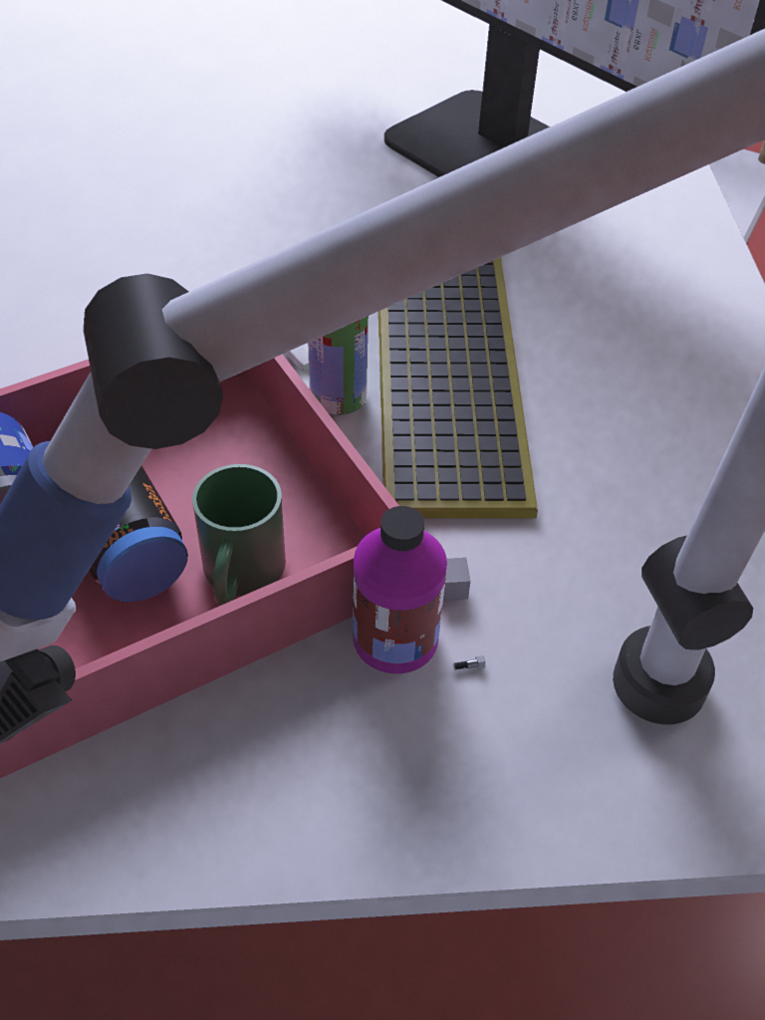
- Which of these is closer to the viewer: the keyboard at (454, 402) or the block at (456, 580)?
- Weighing the keyboard at (454, 402) against the block at (456, 580) for camera distance, the nearer is the block.
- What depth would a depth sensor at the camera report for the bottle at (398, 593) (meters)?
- The camera depth at the bottle at (398, 593) is 0.778 metres.
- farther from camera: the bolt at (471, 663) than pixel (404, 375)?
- No
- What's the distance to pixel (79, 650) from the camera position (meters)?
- The distance between the lens and pixel (79, 650) is 0.856 metres.
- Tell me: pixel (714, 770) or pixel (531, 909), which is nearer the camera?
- Between pixel (714, 770) and pixel (531, 909), the lens is nearest to pixel (714, 770).
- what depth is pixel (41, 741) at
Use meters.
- Pixel (41, 741) sits 0.784 metres from the camera.
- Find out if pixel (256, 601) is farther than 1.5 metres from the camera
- No
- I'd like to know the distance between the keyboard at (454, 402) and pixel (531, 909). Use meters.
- The keyboard at (454, 402) and pixel (531, 909) sit about 0.820 metres from each other.
